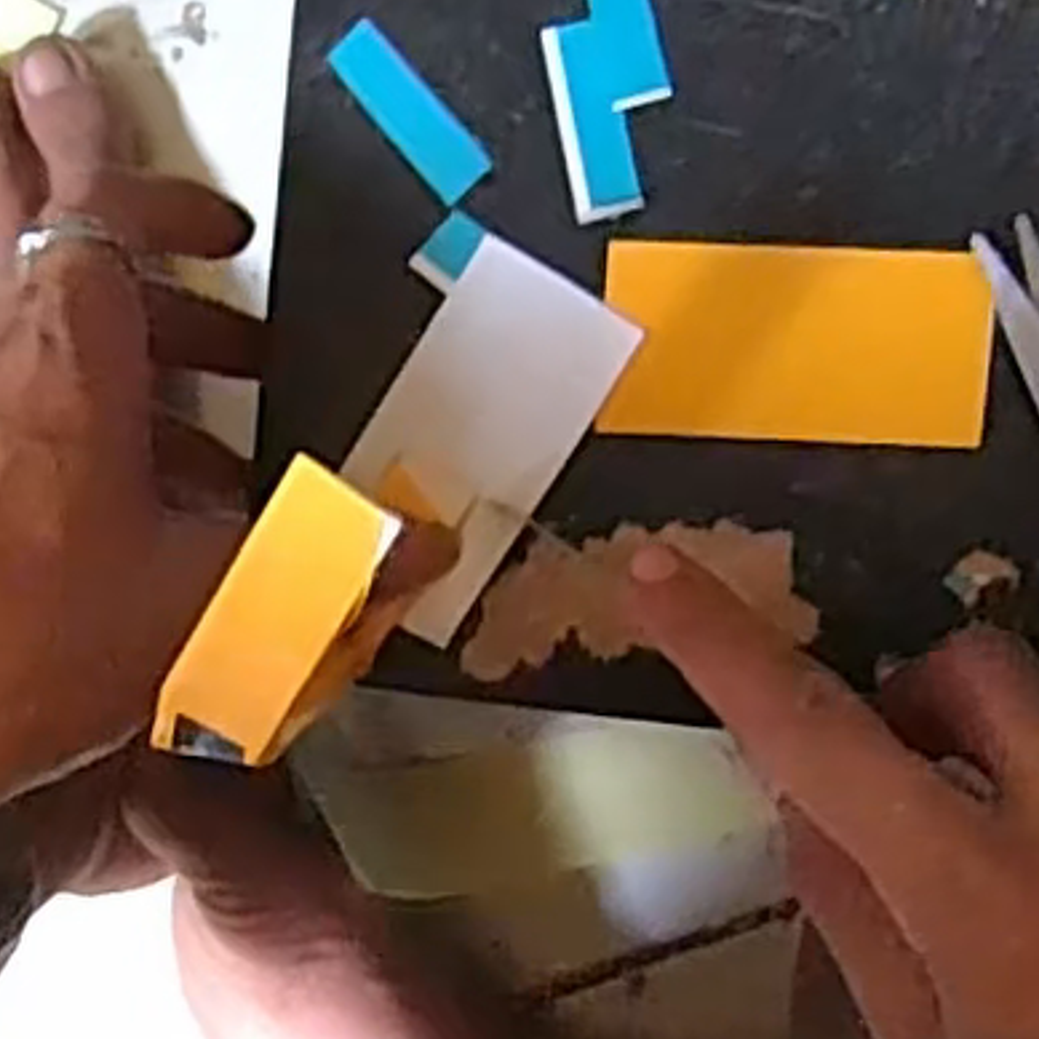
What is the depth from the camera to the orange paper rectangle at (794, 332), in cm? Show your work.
Opposite edges: (609, 307), (994, 319)
Physical size across the line of sight ≈ 7.9 cm
Size in pixels = √((994 − 609)² + (319 − 307)²) = 385 px
Focal length ≈ 1590 px
Depth = focal length × physical size ÷ size in pixels = 1590 × 7.9 ÷ 385 = 32.6 cm
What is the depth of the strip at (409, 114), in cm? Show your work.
Opposite edges: (341, 37), (475, 189)
Physical size across the line of sight ≈ 4.3 cm
Size in pixels = √((475 − 341)² + (189 − 37)²) = 203 px
Depth = focal length × physical size ÷ size in pixels = 1590 × 4.3 ÷ 203 = 33.7 cm
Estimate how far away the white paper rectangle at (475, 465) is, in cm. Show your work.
Opposite edges: (595, 298), (400, 623)
Physical size across the line of sight ≈ 8.1 cm
Size in pixels = √((595 − 400)² + (623 − 298)²) = 379 px
Depth = focal length × physical size ÷ size in pixels = 1590 × 8.1 ÷ 379 = 34.0 cm
